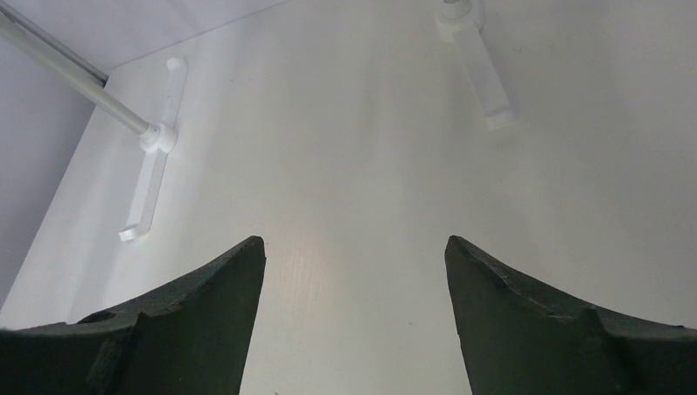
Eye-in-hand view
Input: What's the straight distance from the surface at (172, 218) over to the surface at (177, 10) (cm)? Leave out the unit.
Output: 43.3
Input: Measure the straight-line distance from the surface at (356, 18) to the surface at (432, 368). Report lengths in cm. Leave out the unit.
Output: 48.8
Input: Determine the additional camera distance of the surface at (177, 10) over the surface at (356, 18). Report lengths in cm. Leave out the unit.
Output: 16.3
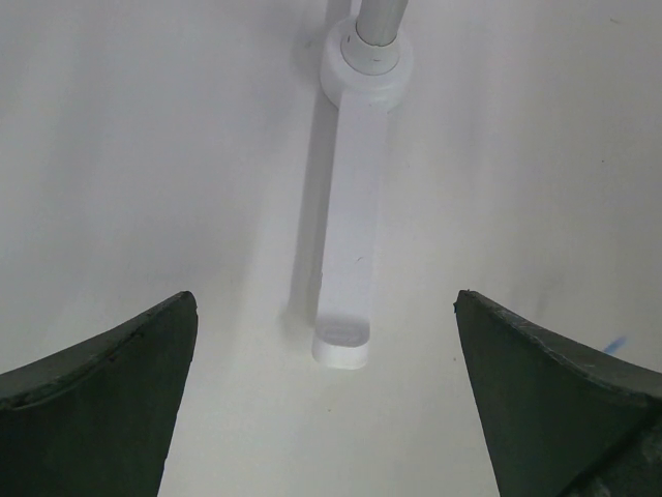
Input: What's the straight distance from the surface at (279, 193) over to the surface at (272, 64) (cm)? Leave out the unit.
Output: 9.2
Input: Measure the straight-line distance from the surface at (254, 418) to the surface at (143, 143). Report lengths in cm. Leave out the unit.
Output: 17.9
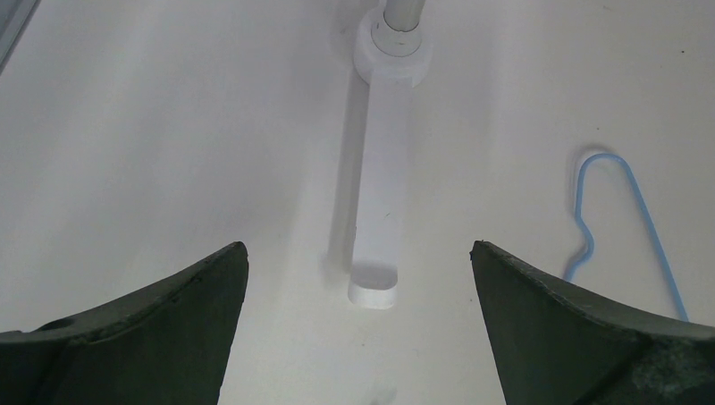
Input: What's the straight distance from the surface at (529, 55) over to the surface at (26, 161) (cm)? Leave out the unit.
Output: 38.0
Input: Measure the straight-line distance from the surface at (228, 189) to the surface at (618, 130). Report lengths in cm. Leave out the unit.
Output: 29.0
